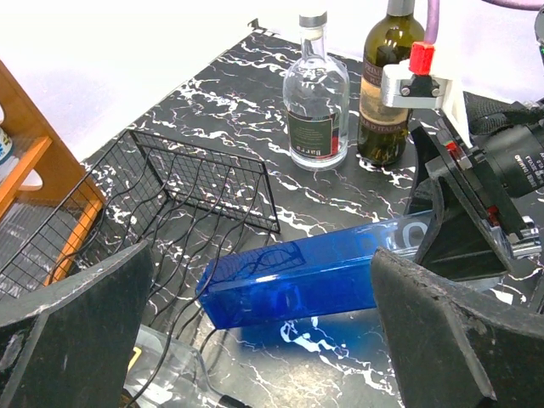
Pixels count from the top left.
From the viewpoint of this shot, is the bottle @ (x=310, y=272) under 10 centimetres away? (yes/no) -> No.
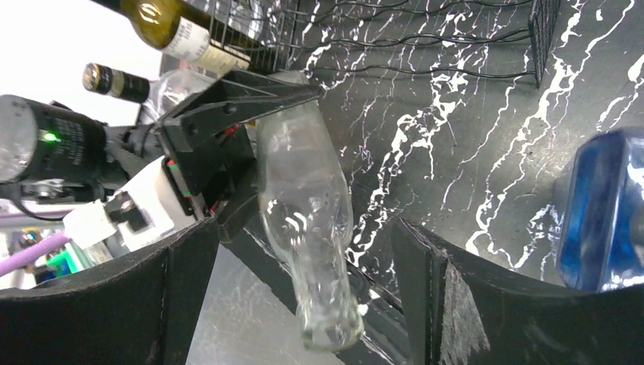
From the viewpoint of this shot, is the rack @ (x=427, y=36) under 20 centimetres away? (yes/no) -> No.
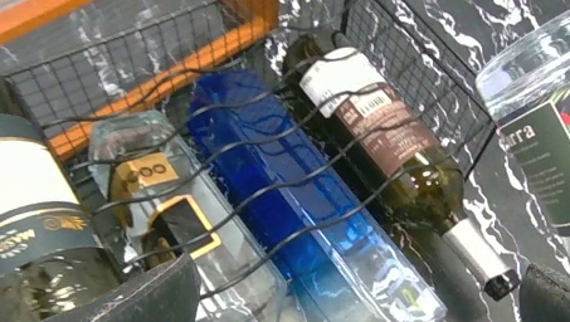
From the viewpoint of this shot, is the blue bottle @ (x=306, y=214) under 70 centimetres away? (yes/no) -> Yes.
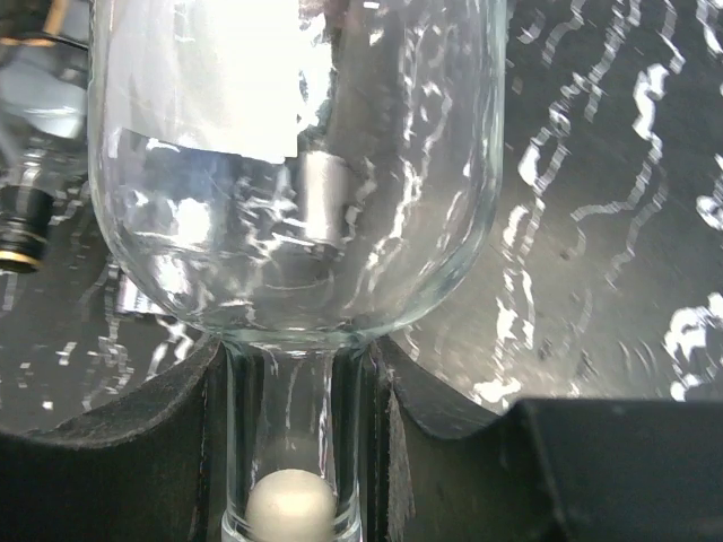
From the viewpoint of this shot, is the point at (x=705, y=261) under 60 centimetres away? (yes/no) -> Yes.
